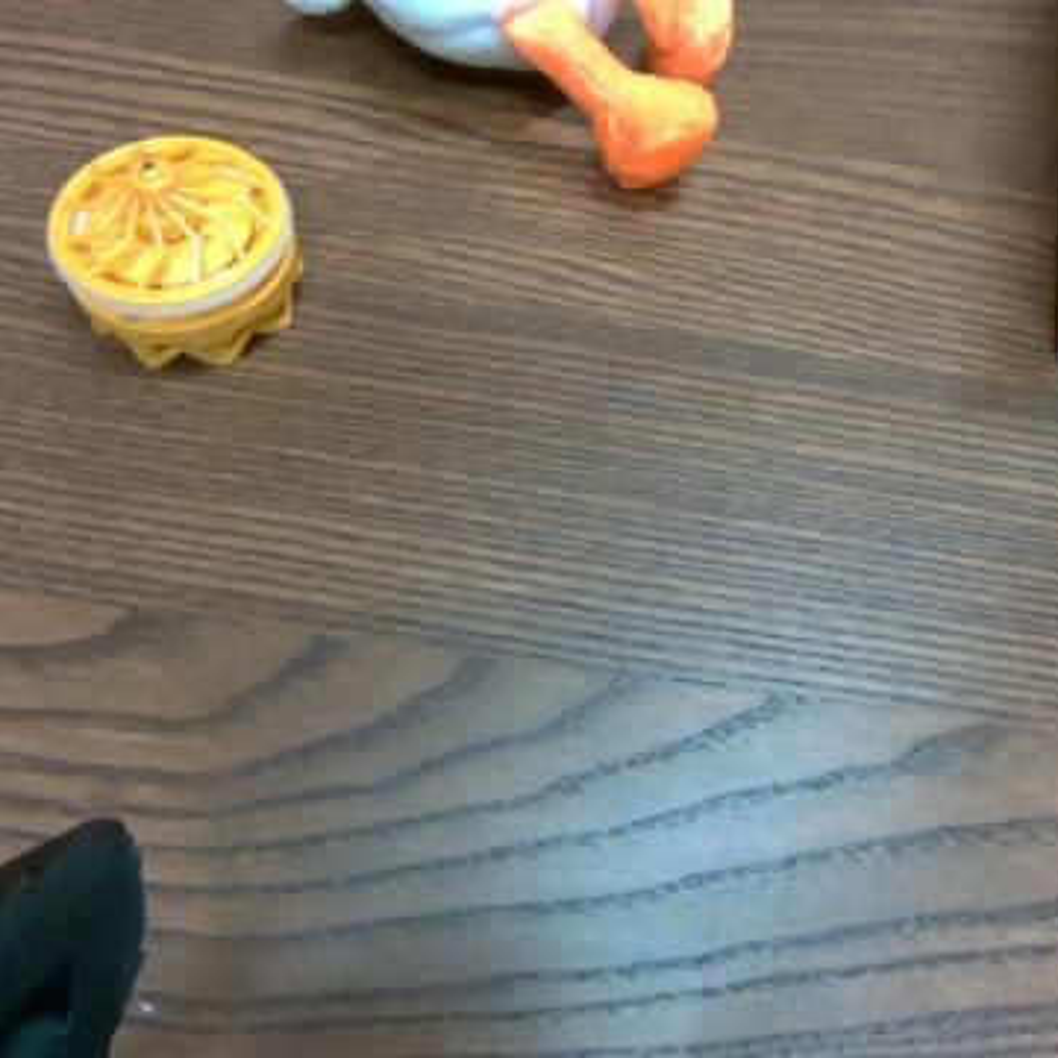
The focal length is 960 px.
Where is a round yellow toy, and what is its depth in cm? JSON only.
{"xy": [174, 251], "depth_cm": 20.2}
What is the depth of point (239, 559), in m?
0.200
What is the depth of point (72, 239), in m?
0.201
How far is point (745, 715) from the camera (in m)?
0.198
